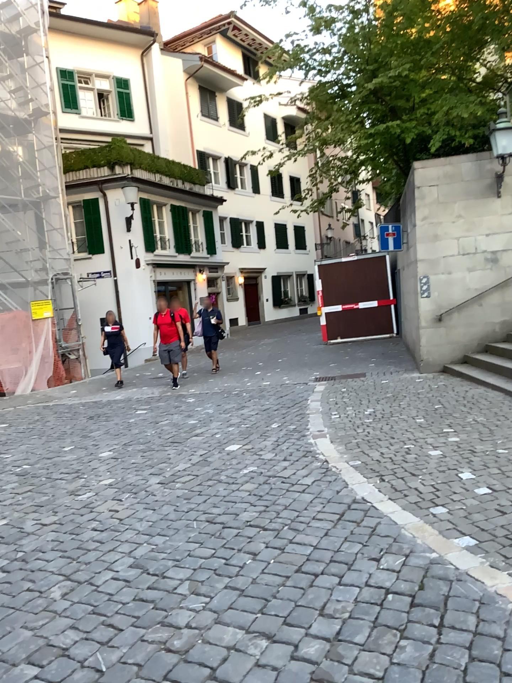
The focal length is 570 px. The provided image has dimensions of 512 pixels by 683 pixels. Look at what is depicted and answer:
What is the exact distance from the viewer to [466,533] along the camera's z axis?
320cm

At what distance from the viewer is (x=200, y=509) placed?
13.0 feet

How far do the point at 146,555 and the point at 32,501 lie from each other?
1.57 metres

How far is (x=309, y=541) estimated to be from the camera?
3.30m

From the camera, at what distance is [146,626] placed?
255cm

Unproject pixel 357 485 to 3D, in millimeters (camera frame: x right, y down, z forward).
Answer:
(757, 1119, 4188)

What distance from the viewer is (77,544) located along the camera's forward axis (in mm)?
3521

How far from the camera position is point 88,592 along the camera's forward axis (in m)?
2.90

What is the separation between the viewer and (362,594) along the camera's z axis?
265 centimetres

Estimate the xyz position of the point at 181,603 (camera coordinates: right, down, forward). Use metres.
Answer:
(-0.35, 1.29, 2.73)

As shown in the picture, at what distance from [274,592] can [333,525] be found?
0.85 metres

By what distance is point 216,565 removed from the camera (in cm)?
308

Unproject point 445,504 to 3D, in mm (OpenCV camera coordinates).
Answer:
(1225, 1094, 3645)

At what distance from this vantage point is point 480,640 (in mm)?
2256
